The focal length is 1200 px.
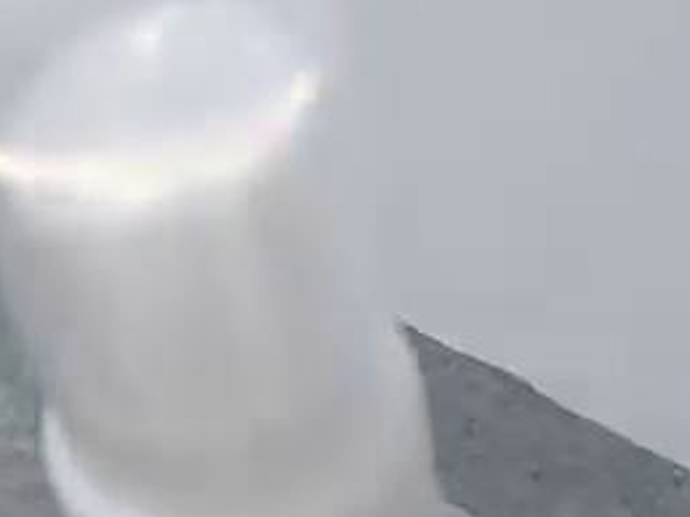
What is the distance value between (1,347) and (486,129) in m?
0.230

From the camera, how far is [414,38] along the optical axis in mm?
529

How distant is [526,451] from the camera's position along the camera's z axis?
0.490 meters

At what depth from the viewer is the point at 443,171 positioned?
53.6 cm

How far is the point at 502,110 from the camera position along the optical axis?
1.662 ft

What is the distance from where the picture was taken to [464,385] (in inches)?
20.99

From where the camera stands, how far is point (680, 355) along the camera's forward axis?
476mm

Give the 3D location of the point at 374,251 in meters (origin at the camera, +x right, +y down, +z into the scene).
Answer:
(0.014, -0.003, 0.576)

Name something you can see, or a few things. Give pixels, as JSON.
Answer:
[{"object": "capped bottle", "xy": [246, 467]}]

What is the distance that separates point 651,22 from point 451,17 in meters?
0.094

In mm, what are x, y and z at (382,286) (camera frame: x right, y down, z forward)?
(18, 13, 577)

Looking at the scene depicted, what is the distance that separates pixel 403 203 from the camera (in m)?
0.557

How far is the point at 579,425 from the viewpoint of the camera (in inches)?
20.15

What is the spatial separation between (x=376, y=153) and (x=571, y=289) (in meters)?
0.116

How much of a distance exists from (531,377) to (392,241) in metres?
0.093
